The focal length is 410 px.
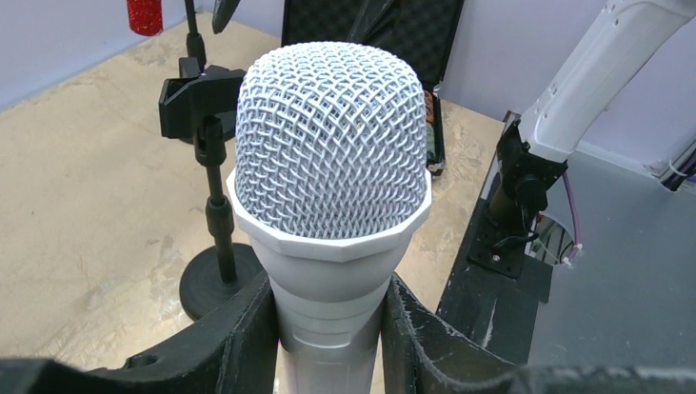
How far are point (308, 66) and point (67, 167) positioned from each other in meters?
0.615

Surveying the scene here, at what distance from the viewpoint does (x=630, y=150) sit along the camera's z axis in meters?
0.738

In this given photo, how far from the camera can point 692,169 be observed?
0.677 m

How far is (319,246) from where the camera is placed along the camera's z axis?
8.4cm

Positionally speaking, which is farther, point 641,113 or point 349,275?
point 641,113

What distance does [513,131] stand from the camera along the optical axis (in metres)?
0.513

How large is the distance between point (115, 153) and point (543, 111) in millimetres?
576

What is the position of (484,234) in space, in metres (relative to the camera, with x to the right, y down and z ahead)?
(0.191, 0.053, 0.569)

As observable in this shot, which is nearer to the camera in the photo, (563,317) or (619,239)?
(563,317)

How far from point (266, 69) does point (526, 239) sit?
1.797 ft

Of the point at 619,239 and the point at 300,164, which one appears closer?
the point at 300,164

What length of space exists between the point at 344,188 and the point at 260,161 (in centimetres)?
1.8

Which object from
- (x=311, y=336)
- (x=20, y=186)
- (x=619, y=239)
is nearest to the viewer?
(x=311, y=336)

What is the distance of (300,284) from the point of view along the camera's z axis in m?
0.096

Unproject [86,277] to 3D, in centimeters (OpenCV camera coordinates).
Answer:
(-29.7, 9.1, 46.0)

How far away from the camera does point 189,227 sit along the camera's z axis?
52.5 cm

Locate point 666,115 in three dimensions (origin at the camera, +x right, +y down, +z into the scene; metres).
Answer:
(0.535, -0.137, 0.678)

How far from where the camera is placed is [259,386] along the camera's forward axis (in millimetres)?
98

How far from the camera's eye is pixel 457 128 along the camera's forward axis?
2.474ft

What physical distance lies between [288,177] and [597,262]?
613 mm

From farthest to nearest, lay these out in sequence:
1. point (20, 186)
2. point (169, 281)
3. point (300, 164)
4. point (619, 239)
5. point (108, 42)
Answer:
1. point (108, 42)
2. point (619, 239)
3. point (20, 186)
4. point (169, 281)
5. point (300, 164)

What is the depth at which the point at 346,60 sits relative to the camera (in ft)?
0.286

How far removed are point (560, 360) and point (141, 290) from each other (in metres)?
0.484
